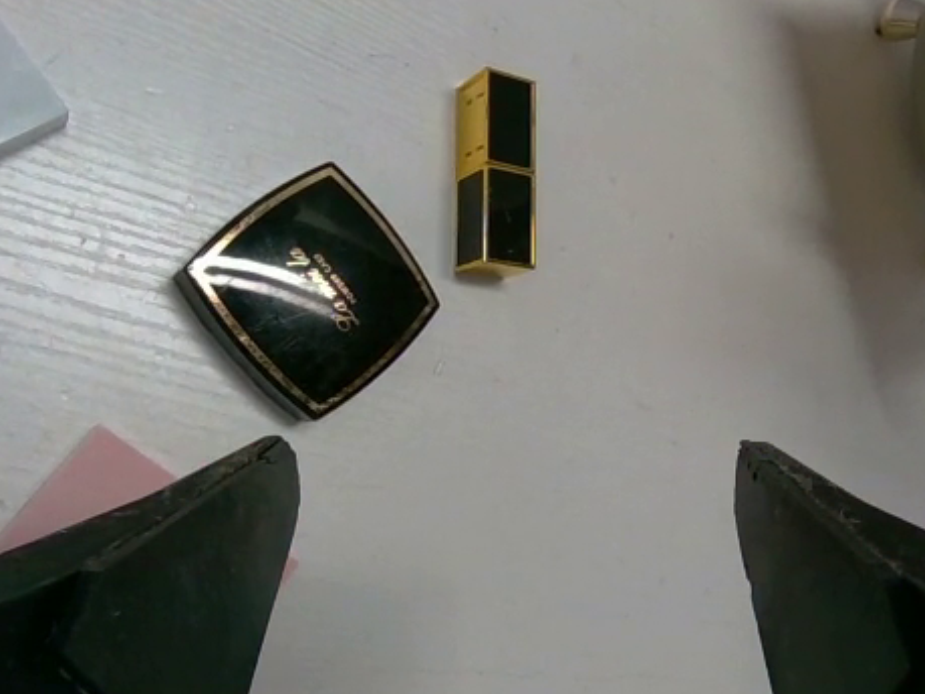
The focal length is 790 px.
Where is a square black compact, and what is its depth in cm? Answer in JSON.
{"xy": [307, 289], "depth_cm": 24.9}
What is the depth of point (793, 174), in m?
0.427
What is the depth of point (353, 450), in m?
0.274
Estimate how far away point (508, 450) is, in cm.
31.1
